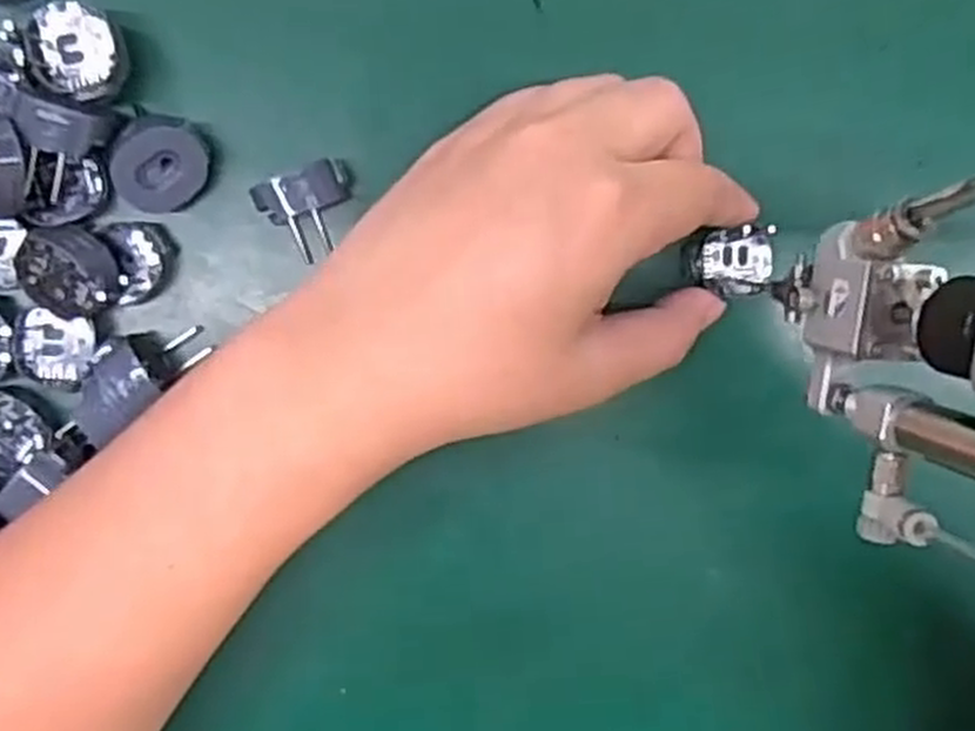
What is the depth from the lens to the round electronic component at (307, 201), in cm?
29.5
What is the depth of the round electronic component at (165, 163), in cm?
28.9
